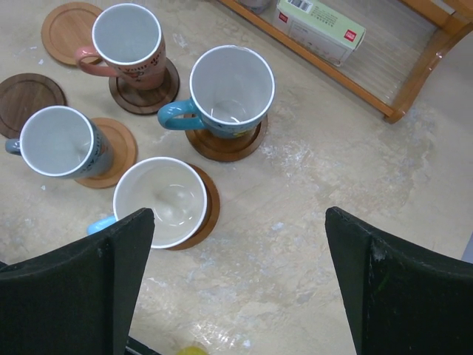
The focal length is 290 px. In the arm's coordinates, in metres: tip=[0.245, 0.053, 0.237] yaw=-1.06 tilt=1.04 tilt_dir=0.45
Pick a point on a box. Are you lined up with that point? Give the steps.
Box: pixel (322, 29)
Spot straight below the gripper: (224, 218)
Offset right in the image ≈ 0.118 m
Offset up in the image ≈ 0.229 m
Image right, in the arm's axes = (cos(yaw), sin(yaw)) = (cos(-1.06), sin(-1.06)) = (0.489, -0.872)
Image up, in the arm's axes = (-sin(yaw), cos(yaw)) = (0.872, 0.489)
Move = offset right · image right + offset up · image up = 0.118 · (0.489, -0.872) + 0.229 · (0.872, 0.489) = (0.257, 0.009) m
New position = tip + move = (0.245, 0.053) + (0.257, 0.009) = (0.502, 0.062) m
Distance to move = √(0.257² + 0.009²) = 0.257 m
Lined up (within 0.02 m)? 0.257 ≥ 0.02, so no
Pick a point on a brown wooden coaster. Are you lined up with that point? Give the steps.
Brown wooden coaster: pixel (122, 140)
Spot straight below the gripper: (224, 218)
Offset right in the image ≈ -0.130 m
Offset up in the image ≈ 0.098 m
Image right, in the arm's axes = (cos(yaw), sin(yaw)) = (cos(-1.06), sin(-1.06)) = (0.489, -0.872)
Image up, in the arm's axes = (-sin(yaw), cos(yaw)) = (0.872, 0.489)
Move = offset right · image right + offset up · image up = -0.130 · (0.489, -0.872) + 0.098 · (0.872, 0.489) = (0.022, 0.161) m
New position = tip + move = (0.245, 0.053) + (0.022, 0.161) = (0.267, 0.214) m
Distance to move = √(0.022² + 0.161²) = 0.162 m
Lined up (within 0.02 m)? 0.162 ≥ 0.02, so no
